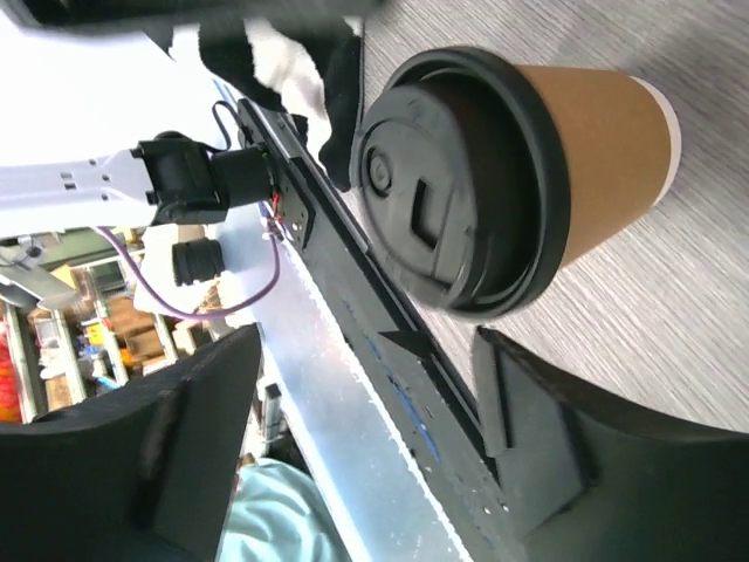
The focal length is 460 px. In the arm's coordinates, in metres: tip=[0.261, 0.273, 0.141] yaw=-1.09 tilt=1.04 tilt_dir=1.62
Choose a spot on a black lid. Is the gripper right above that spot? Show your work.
Black lid: at (459, 166)
Spot straight below the gripper: (602, 247)
Offset right in the picture ≈ 0.016 m, ignoring height (the point only appears left of the landing spot because of the viewpoint)
Offset up in the picture ≈ 0.056 m
Picture right, in the arm's axes = (cos(yaw), sin(yaw)) = (cos(-1.09), sin(-1.09)) = (0.462, -0.887)
Picture up, in the arm's axes = (-sin(yaw), cos(yaw)) = (0.887, 0.462)
Move = offset right × picture right + offset up × picture up = 0.016 × (0.462, -0.887) + 0.056 × (0.887, 0.462) = (0.057, 0.012) m
Target = tip + move = (0.261, 0.273) + (0.057, 0.012) = (0.318, 0.285) m
Distance to move = √(0.057² + 0.012²) = 0.058 m
Lined up (within 0.02 m)? 0.058 ≥ 0.02, so no
